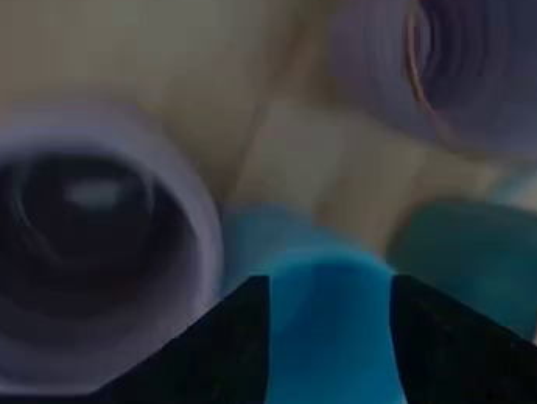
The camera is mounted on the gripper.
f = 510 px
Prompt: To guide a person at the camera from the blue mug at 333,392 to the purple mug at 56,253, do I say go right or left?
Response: Left

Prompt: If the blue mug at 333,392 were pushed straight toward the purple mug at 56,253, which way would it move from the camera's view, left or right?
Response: Left

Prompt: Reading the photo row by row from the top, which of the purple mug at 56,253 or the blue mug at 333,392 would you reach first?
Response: The purple mug

